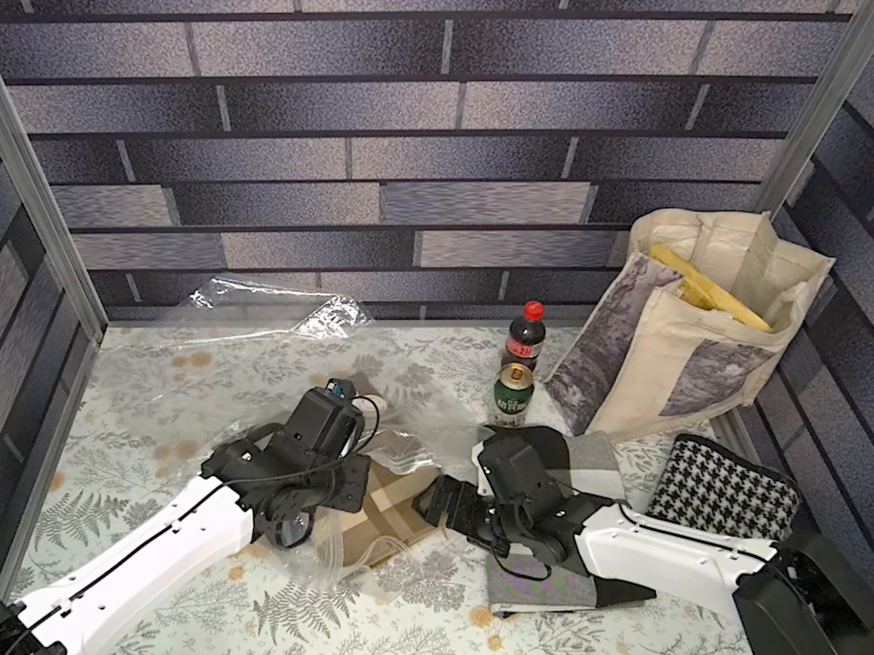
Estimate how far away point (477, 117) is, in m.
0.97
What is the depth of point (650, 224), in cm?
103.0
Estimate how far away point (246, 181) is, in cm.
103.8
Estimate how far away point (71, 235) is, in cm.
111.1
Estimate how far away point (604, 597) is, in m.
0.86
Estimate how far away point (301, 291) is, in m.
1.19
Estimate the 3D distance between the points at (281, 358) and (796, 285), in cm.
82.6
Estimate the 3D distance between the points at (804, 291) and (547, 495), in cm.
51.1
